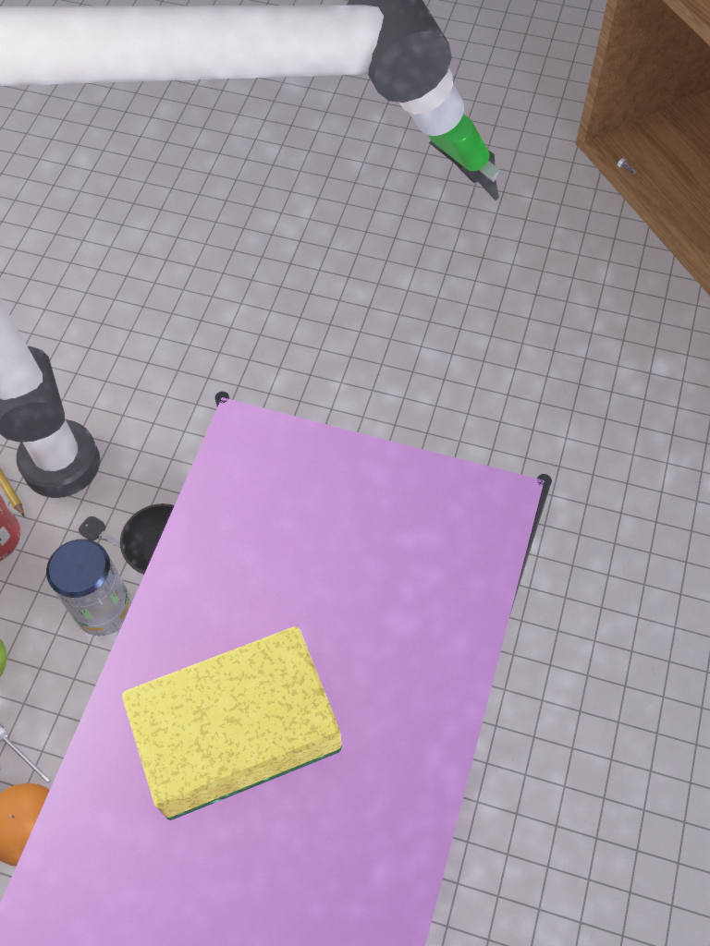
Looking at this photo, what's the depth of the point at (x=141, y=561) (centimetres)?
about 121.6 centimetres
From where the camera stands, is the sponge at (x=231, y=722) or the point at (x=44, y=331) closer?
the sponge at (x=231, y=722)
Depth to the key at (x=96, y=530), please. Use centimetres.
about 124.1 centimetres
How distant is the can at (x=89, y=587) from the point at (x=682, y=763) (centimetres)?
about 64.3 centimetres
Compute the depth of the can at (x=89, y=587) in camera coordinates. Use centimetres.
about 107.7 centimetres
